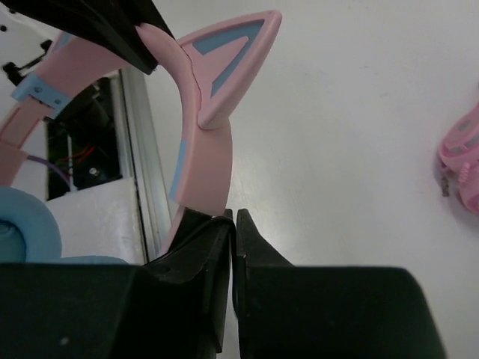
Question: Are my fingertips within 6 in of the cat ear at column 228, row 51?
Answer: Yes

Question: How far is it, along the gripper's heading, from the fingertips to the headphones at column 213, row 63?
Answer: 1.1 in

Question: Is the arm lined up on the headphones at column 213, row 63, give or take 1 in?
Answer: No

